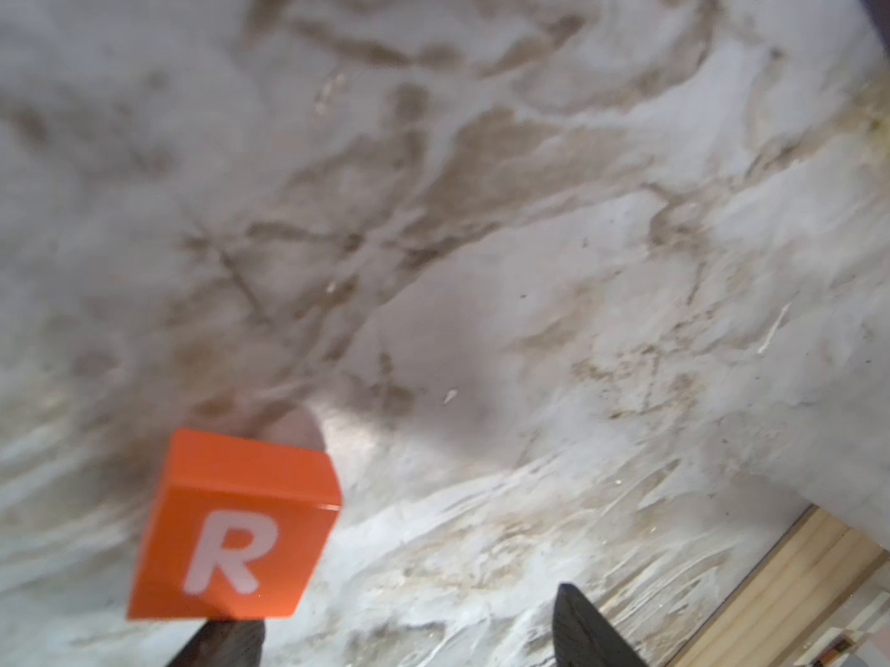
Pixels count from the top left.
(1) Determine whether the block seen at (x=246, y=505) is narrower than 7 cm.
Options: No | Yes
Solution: Yes
